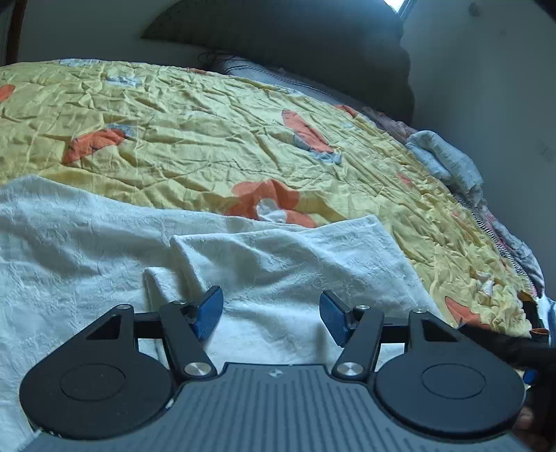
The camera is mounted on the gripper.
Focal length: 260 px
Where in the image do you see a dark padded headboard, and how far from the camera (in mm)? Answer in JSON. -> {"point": [295, 42], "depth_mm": 1084}
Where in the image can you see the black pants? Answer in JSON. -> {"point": null}
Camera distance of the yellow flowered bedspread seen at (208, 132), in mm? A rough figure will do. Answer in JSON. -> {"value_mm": 291}
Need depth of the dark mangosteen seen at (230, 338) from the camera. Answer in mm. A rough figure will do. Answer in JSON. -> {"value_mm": null}
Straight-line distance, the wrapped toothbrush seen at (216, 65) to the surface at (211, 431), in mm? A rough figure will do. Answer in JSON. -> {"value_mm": null}
